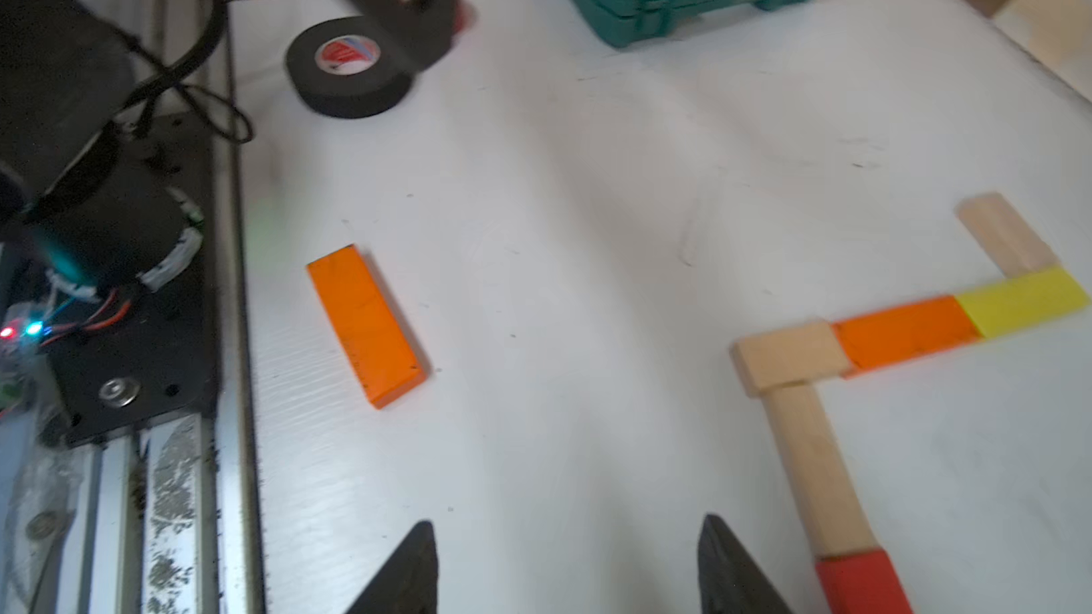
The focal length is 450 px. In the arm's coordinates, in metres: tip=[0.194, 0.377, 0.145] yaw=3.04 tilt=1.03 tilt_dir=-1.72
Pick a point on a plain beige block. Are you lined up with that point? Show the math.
Plain beige block: at (834, 521)
Spot straight below the gripper: (534, 575)
Gap right in the image ≈ 0.143 m
Gap up in the image ≈ 0.022 m
Image right, in the arm's axes = (cos(yaw), sin(yaw)) = (cos(3.04), sin(3.04)) = (-0.995, 0.101)
Image up, in the arm's axes = (-sin(yaw), cos(yaw)) = (-0.101, -0.995)
Move = gap right × image right + gap up × image up = 0.143 × (-0.995, 0.101) + 0.022 × (-0.101, -0.995) = (-0.145, -0.007) m
Goal = tip + move = (0.194, 0.377) + (-0.145, -0.007) = (0.049, 0.370) m
Length of the move = √((-0.145)² + (-0.007)²) = 0.145 m
Lined up (within 0.02 m)? 0.145 ≥ 0.02, so no
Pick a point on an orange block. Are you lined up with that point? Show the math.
Orange block: at (384, 359)
Spot straight below the gripper: (534, 575)
Gap right in the image ≈ -0.084 m
Gap up in the image ≈ 0.091 m
Image right, in the arm's axes = (cos(yaw), sin(yaw)) = (cos(3.04), sin(3.04)) = (-0.995, 0.101)
Image up, in the arm's axes = (-sin(yaw), cos(yaw)) = (-0.101, -0.995)
Move = gap right × image right + gap up × image up = -0.084 × (-0.995, 0.101) + 0.091 × (-0.101, -0.995) = (0.074, -0.099) m
Goal = tip + move = (0.194, 0.377) + (0.074, -0.099) = (0.268, 0.278) m
Length of the move = √(0.074² + (-0.099)²) = 0.124 m
Lined up (within 0.02 m)? 0.124 ≥ 0.02, so no
